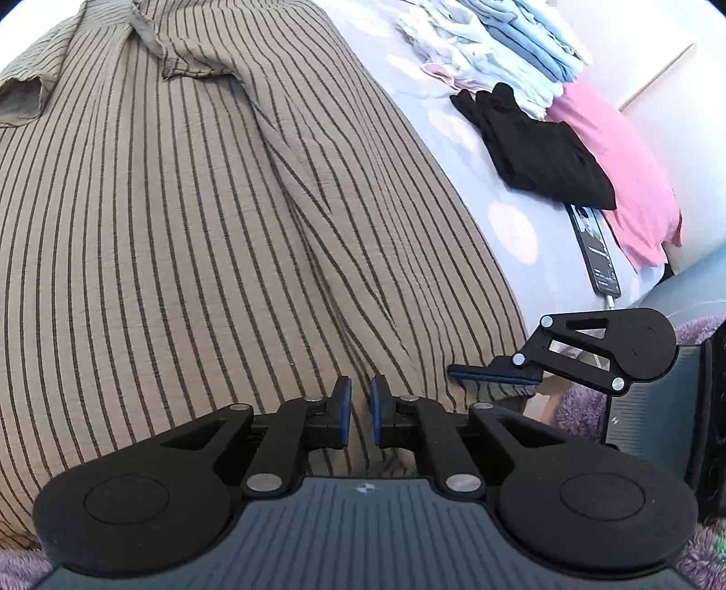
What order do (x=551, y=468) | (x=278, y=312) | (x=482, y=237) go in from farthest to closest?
(x=482, y=237) → (x=278, y=312) → (x=551, y=468)

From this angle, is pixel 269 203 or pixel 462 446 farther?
pixel 269 203

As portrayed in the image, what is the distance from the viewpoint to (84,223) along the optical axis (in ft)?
0.485

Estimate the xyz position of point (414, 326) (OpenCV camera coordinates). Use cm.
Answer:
(2.9, 1.3, 20.1)

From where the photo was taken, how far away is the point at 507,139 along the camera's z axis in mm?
336

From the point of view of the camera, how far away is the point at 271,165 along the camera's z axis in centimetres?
21.5

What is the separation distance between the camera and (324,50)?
28.3 cm

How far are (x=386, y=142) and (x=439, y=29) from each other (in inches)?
12.79

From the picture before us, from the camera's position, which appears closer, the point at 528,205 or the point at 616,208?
the point at 528,205

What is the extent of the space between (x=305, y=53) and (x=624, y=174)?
22.74 inches

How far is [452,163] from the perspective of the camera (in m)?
0.313

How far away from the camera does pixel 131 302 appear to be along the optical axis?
146 mm

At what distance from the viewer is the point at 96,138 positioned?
16.5cm

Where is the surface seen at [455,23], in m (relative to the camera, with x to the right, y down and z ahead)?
(0.131, -0.406, 0.355)

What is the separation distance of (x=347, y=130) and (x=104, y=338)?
21.6 centimetres

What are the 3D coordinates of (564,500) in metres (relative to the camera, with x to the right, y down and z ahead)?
(0.038, 0.037, 0.048)

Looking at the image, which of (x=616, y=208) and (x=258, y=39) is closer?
(x=258, y=39)

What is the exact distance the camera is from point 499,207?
12.44 inches

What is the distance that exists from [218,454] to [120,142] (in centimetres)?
22.9

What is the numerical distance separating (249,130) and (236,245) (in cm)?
10.5

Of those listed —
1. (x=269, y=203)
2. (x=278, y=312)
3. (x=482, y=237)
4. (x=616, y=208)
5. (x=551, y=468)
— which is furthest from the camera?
(x=616, y=208)

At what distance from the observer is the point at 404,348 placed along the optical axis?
7.49 inches
